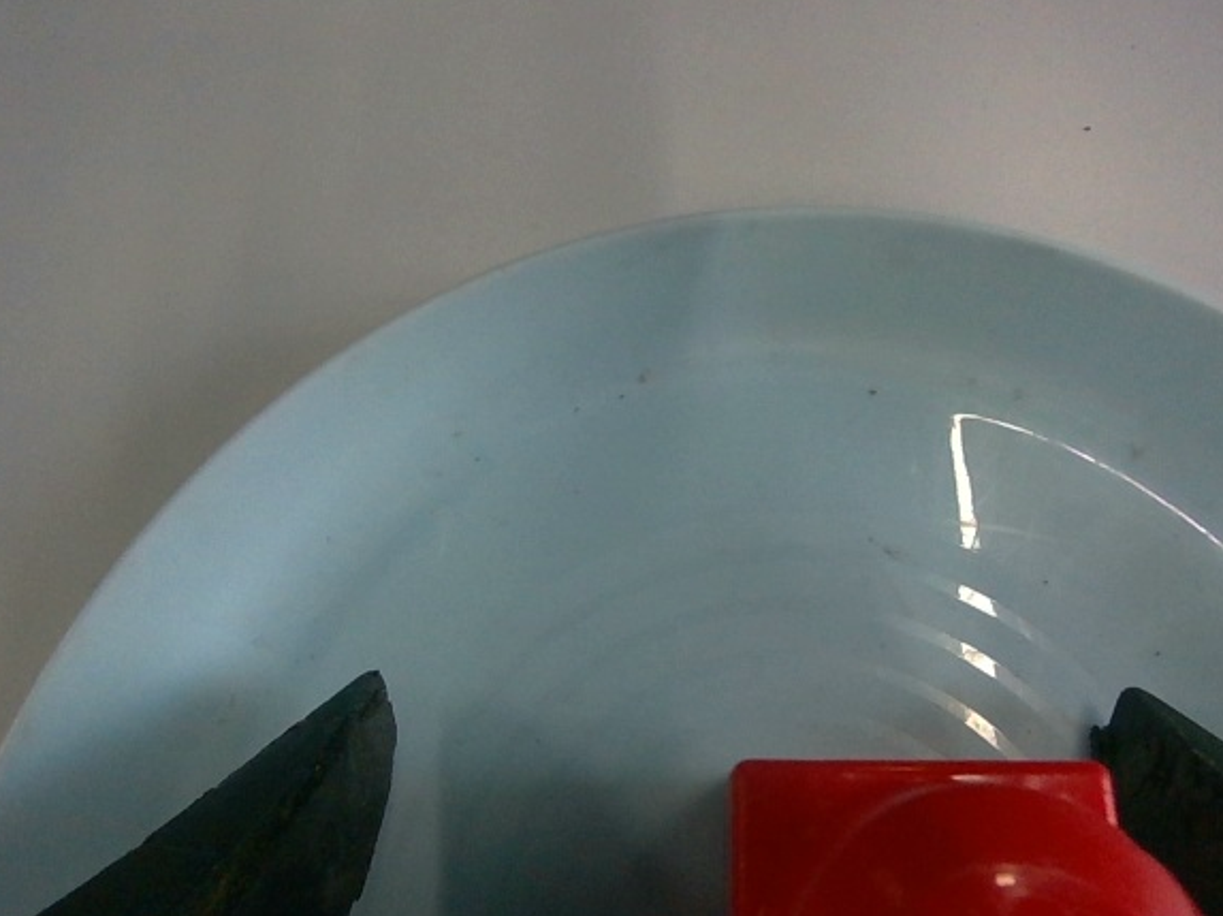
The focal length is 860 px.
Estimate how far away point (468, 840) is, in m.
0.101
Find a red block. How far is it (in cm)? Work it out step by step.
Location: (955, 895)
Opposite edges: (731, 885), (1179, 885)
Size in the image = 1179 - 731 = 448 px
Physical size ~ 3.3 cm
Depth = focal length * physical size / size in the image = 860 * 3.3 / 448 = 6.3 cm
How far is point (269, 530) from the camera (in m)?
0.110
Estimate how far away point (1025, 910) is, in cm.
6.2
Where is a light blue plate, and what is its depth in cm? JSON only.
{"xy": [613, 519], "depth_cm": 11.6}
